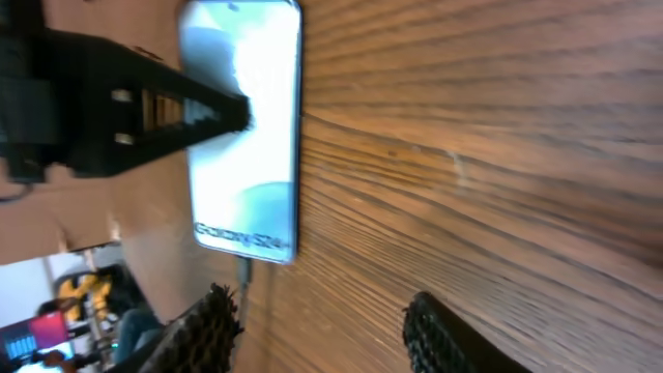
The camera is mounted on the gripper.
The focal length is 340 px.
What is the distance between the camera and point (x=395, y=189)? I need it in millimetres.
~152 millimetres

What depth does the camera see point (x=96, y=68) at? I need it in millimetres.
~149 millimetres

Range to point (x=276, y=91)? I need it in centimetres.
~19.2 centimetres

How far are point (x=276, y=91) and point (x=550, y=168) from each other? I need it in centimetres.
~14.1 centimetres

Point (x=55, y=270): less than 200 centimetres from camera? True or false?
false

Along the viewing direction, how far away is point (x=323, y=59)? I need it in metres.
~0.173 metres

